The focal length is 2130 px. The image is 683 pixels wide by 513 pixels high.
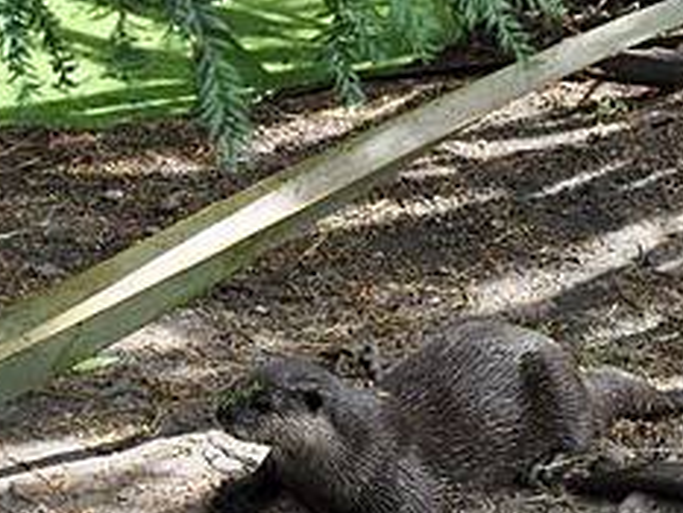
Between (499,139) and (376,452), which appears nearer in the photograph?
(376,452)

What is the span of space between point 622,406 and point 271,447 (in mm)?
700

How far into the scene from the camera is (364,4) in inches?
77.1

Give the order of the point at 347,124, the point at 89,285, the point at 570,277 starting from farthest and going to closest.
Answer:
the point at 347,124, the point at 570,277, the point at 89,285

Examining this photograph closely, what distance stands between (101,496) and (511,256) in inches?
49.2

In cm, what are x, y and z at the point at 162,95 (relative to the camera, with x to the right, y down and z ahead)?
(-50, -45, 595)

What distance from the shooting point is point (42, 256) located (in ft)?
15.5

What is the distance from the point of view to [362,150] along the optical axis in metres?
3.58

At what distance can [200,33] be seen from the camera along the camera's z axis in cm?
195

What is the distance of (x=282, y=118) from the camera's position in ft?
18.0

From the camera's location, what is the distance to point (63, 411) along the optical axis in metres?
4.11

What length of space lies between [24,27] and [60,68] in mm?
191

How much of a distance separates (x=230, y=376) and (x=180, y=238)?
82cm

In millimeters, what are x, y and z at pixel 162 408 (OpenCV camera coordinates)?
(-345, 294, 4112)

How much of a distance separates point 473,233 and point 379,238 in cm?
21

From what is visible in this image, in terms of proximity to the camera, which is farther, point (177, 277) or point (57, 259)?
point (57, 259)

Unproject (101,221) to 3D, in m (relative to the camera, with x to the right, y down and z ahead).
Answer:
(-0.55, -0.08, 4.90)

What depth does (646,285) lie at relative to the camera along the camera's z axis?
4516 mm

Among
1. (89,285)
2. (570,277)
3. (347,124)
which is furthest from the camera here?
(347,124)

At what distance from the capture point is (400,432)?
378 cm

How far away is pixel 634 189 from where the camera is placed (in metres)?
4.89

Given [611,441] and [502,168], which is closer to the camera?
[611,441]

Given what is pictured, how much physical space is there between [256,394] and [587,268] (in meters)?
1.13
